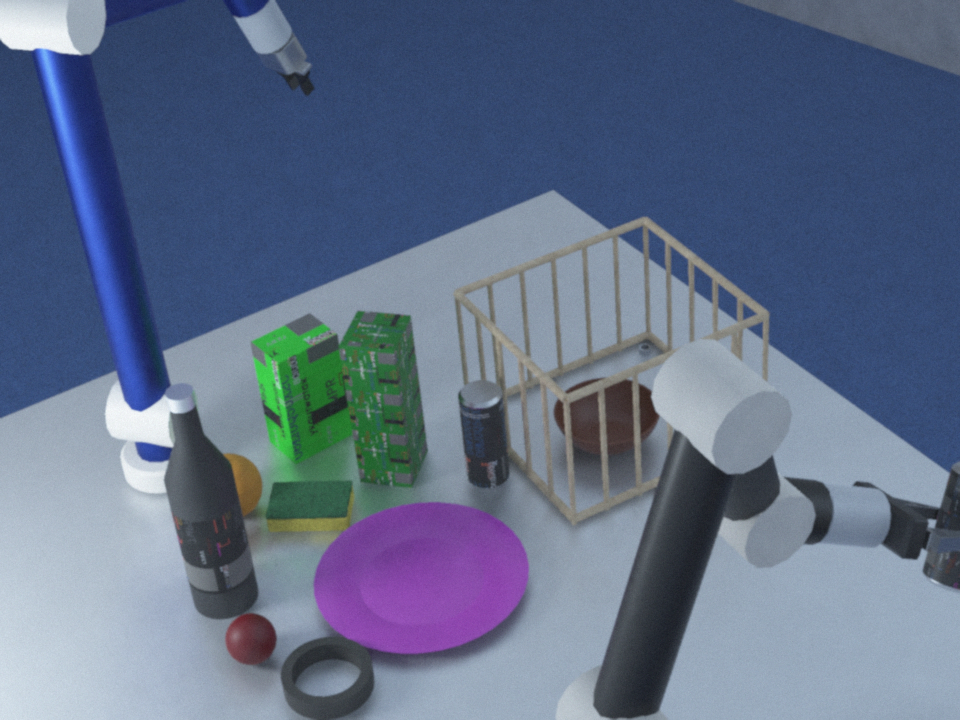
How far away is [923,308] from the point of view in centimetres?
391.2

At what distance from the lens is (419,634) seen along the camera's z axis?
6.495 ft

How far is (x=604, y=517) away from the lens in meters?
2.124

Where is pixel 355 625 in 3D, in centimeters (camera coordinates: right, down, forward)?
(-13.9, 29.7, 199.7)

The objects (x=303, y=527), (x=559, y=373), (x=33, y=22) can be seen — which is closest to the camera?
(x=33, y=22)

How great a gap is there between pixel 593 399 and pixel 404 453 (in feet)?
0.878

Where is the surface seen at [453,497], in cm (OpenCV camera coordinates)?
(-3.2, 16.8, 217.5)

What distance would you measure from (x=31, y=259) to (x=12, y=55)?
45.59 inches

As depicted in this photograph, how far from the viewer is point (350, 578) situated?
2.064 meters

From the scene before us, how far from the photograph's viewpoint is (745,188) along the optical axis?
14.319 feet

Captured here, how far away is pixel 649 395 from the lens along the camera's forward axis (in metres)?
2.240

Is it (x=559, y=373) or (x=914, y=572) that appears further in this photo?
(x=559, y=373)

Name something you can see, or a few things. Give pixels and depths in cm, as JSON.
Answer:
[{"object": "sponge", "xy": [310, 506], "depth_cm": 214.2}]

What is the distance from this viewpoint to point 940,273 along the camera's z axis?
4.013 m

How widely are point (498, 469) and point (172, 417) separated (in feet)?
1.461

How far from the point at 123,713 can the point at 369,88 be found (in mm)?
3208

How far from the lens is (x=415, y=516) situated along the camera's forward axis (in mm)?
2135

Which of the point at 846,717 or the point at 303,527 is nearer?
the point at 846,717
